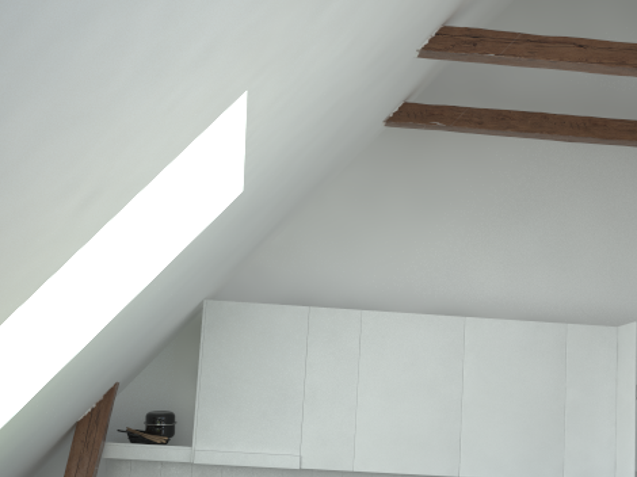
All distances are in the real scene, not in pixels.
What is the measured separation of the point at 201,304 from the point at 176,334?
0.32m

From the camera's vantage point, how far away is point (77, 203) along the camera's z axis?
2.96 m

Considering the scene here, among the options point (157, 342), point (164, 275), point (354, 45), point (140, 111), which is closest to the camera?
point (140, 111)

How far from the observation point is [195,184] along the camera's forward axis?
4.83m

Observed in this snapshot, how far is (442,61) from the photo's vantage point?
23.5ft

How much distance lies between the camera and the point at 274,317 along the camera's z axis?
683 centimetres

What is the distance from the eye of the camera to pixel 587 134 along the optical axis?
716 cm

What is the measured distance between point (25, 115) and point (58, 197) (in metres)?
0.61

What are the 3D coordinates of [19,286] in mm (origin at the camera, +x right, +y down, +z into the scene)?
(-773, 124, 3144)

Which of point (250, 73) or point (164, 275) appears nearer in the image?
point (250, 73)

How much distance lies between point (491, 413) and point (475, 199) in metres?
1.41

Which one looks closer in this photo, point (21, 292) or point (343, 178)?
point (21, 292)

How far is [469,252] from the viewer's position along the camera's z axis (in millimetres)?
7444

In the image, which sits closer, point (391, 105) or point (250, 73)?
point (250, 73)

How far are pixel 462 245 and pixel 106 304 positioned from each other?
126 inches

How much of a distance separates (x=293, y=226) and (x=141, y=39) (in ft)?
16.5

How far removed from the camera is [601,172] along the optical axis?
24.9ft

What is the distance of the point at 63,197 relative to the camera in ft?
9.20

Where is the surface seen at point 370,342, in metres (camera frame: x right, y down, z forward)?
(0.30, 0.59, 6.84)

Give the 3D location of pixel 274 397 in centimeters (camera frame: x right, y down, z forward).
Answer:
(-25, 89, 675)

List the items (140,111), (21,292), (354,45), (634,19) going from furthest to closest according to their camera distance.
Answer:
(634,19) → (354,45) → (21,292) → (140,111)

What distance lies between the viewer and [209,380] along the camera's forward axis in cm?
675

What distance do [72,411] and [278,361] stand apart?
1266 millimetres
